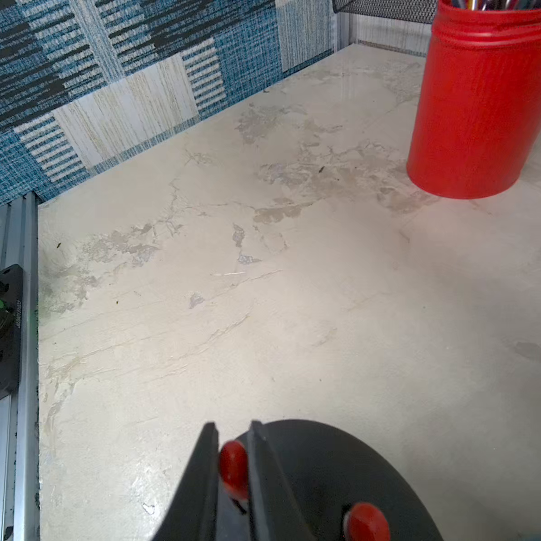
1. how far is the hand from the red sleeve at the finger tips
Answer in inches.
0.5
